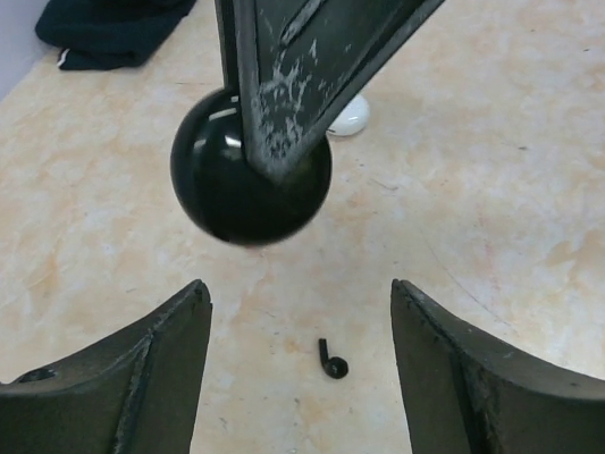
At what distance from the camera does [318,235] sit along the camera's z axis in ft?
1.240

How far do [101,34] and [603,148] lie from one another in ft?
1.811

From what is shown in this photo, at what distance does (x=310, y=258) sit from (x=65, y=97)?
1.306 ft

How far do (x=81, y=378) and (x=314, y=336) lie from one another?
270 mm

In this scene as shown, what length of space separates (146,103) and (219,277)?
0.258 metres

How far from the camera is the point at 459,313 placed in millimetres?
322

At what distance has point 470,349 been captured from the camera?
0.091 meters

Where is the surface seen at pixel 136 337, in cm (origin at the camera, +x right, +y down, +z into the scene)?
(-3.6, 2.4, 9.5)

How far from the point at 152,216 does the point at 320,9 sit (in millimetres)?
343

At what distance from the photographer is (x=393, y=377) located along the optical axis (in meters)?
0.305

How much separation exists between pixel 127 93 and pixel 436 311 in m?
0.513

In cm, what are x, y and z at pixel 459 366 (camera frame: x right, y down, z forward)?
(3.1, 2.7, 8.6)

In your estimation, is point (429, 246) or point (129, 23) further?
point (129, 23)

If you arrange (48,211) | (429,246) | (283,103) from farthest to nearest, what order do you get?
(48,211) > (429,246) > (283,103)

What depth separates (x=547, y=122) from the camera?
0.402m

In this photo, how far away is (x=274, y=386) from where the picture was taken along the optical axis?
0.315 meters

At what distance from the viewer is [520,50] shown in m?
0.457

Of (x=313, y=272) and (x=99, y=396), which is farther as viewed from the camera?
(x=313, y=272)

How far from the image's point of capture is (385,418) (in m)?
0.292

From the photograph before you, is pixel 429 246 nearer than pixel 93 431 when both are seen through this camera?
No

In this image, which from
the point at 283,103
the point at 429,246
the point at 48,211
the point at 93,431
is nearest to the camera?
the point at 93,431

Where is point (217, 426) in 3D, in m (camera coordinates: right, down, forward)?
(-0.060, 0.140, 0.307)

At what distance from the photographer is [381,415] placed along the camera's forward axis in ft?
0.963
